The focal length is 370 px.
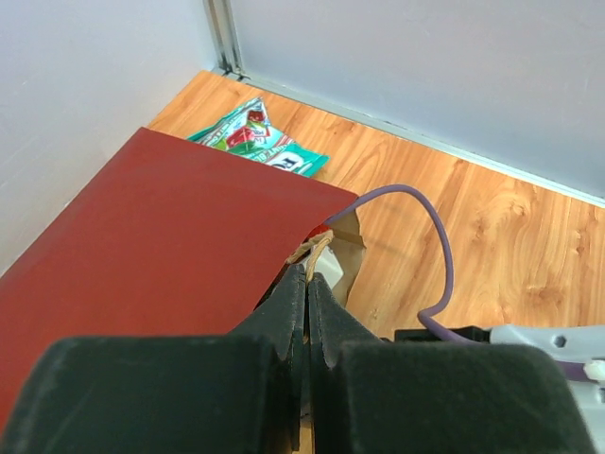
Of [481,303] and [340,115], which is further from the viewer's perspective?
[340,115]

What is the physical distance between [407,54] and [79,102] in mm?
436

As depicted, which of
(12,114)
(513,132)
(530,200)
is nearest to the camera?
(12,114)

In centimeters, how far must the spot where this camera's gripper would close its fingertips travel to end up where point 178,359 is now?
11.7

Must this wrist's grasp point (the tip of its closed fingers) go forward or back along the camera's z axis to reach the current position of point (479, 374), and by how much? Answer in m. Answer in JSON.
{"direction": "back", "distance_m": 0.117}

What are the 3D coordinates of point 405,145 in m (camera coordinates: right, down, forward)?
(0.141, -0.124, 0.539)

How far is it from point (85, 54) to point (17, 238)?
238 millimetres

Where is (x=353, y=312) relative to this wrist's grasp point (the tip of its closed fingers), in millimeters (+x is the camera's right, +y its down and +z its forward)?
(51, 74, 268)

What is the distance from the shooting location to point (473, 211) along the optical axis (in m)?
0.481

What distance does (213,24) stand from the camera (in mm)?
599

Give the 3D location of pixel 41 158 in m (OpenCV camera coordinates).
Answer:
(-0.318, -0.085, 0.434)

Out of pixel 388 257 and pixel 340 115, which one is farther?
pixel 340 115

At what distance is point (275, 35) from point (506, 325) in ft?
1.841

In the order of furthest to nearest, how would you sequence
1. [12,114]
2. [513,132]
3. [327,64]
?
[327,64] > [513,132] > [12,114]

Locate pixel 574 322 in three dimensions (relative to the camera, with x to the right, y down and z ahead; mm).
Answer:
(297, 102, 407)

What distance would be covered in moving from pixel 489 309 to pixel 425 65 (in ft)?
1.112

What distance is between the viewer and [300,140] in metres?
0.546

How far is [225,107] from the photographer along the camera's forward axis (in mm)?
582

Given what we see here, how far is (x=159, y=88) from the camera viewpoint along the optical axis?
0.560 meters

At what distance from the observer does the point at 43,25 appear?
38.2 centimetres

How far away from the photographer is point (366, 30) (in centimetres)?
51.4

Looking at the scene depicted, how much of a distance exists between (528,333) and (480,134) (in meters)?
0.460

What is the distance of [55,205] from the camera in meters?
0.477

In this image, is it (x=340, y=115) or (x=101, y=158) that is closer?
(x=101, y=158)

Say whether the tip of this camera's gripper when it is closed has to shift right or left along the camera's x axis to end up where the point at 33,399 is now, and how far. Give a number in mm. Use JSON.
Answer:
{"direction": "left", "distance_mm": 23}

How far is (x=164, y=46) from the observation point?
0.537m

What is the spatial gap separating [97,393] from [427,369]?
0.095 feet
